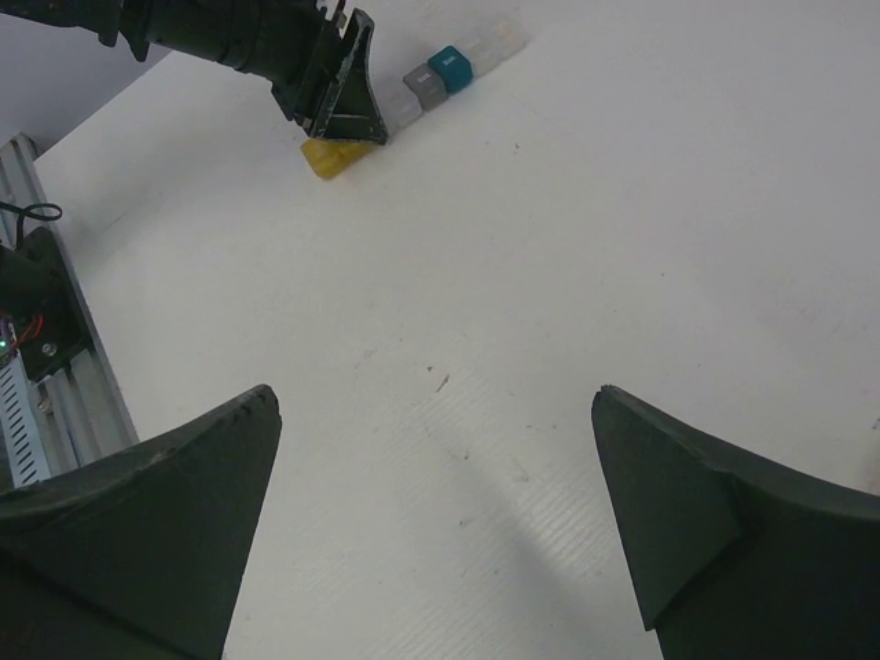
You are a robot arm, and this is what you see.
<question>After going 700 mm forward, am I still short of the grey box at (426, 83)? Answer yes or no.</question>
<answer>No.</answer>
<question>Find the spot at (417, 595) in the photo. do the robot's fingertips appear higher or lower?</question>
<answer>Higher.</answer>
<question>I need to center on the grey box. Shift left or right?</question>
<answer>left</answer>
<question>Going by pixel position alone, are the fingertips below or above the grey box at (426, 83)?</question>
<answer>Below.</answer>
